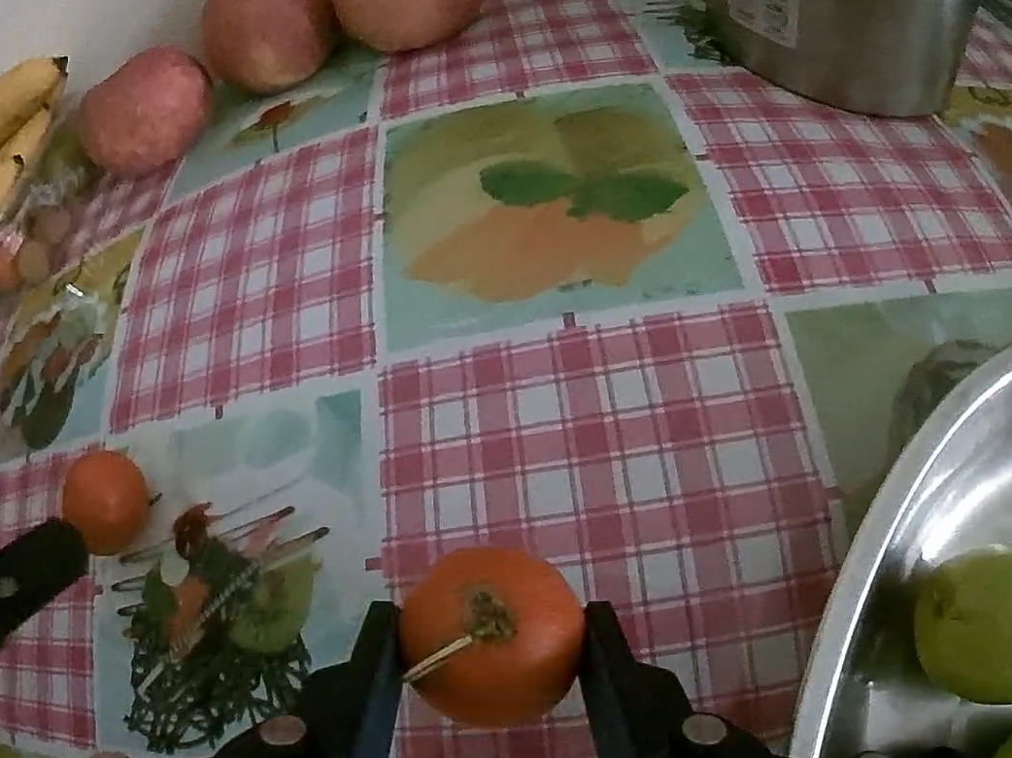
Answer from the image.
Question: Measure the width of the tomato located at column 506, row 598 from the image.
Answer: Somewhere near 3.3 cm.

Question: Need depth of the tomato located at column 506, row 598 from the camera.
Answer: Depth: 10.4 cm.

